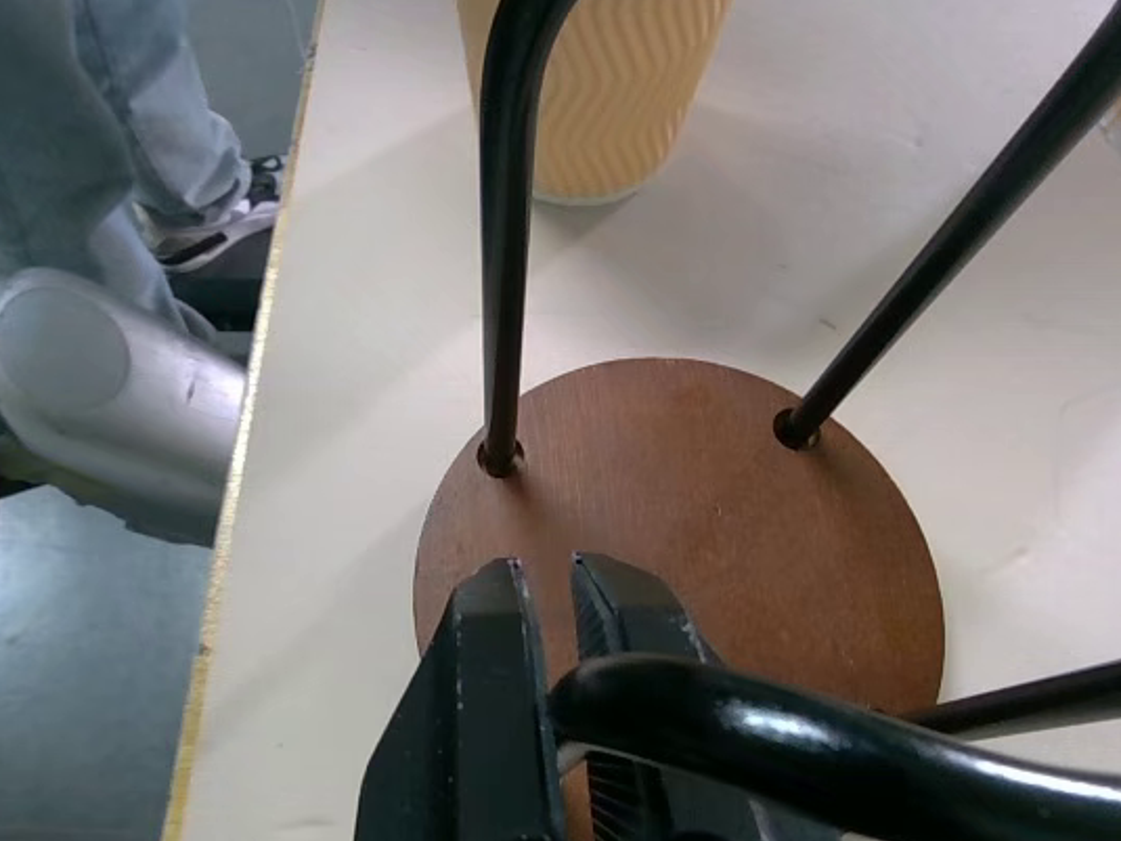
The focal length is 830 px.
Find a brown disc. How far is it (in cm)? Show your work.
Position in the image: (698, 512)
Edges: (434, 499), (928, 551)
Size in pixels = √((928 - 434)² + (551 - 499)²) = 497 px
True size ≈ 10.4 cm
Depth = focal length × true size / size in pixels = 830 × 10.4 / 497 = 17.4 cm
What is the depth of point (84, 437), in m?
0.338
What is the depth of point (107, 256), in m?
0.790
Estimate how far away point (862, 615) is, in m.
0.165
